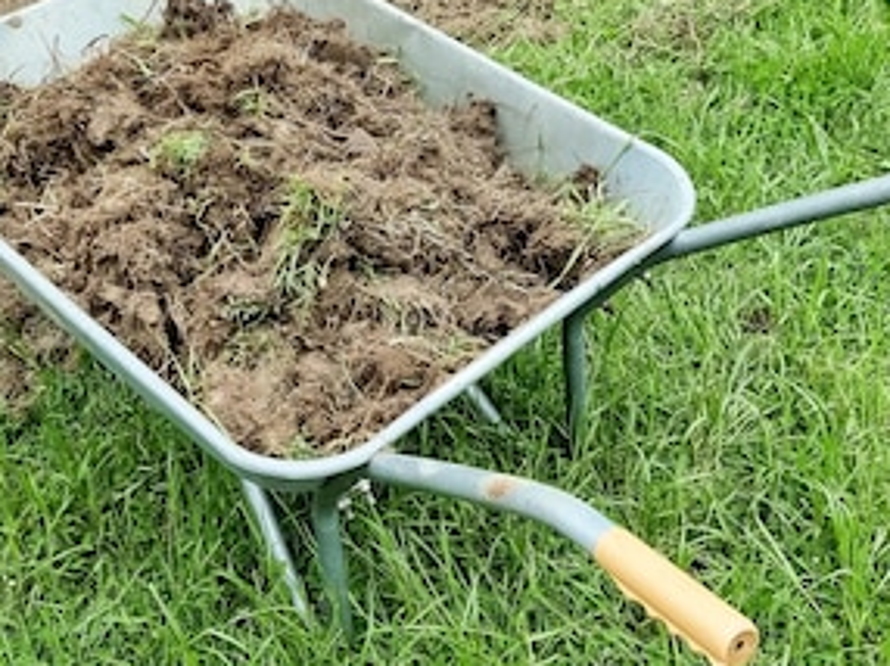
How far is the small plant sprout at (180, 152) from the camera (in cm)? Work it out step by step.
Endpoints: (150, 150), (210, 150)
Physical size ≈ 10.4 cm
Apparent size = 210 − 150 = 60 px
Focal length ≈ 1370 px
Depth = focal length × physical size / apparent size = 1370 × 10.4 / 60 = 237.5 cm
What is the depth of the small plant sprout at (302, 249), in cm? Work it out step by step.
Endpoints: (312, 181), (285, 305)
Physical size ≈ 20.9 cm
Apparent size = √((312 − 285)² + (305 − 181)²) = 127 px
Depth = focal length × physical size / apparent size = 1370 × 20.9 / 127 = 225.5 cm
